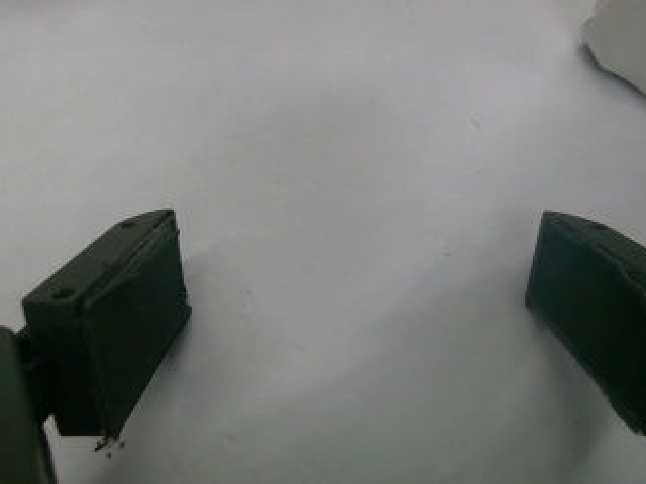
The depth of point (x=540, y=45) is 5 inches.
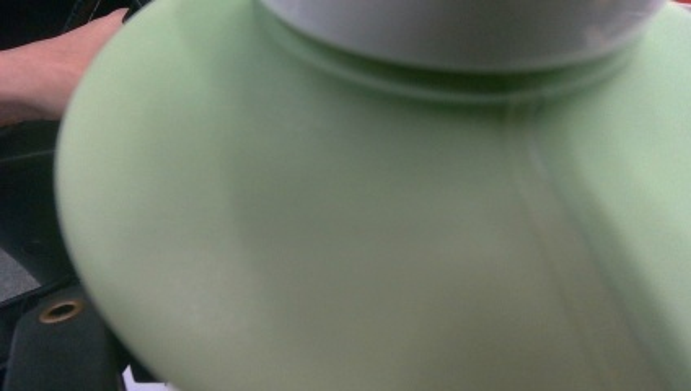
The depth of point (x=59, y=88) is 9 inches.
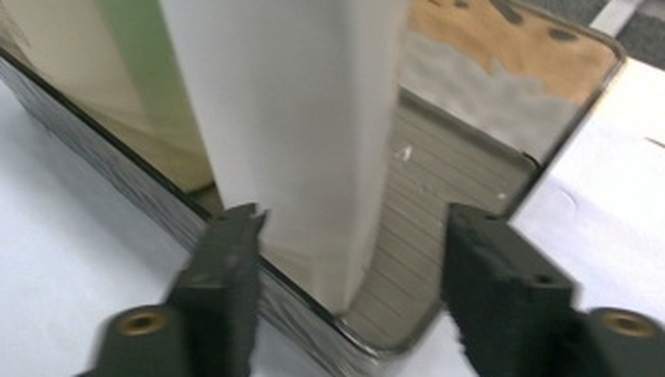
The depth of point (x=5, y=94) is 11 inches.
